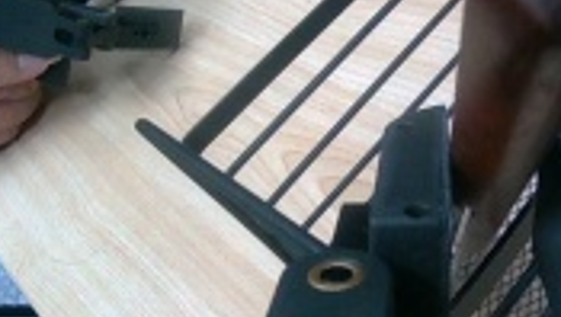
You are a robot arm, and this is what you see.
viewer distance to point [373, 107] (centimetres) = 33.0
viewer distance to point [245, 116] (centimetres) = 37.0
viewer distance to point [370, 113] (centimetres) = 32.8
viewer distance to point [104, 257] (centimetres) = 36.0
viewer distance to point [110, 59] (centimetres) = 46.6
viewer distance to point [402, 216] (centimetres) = 7.6
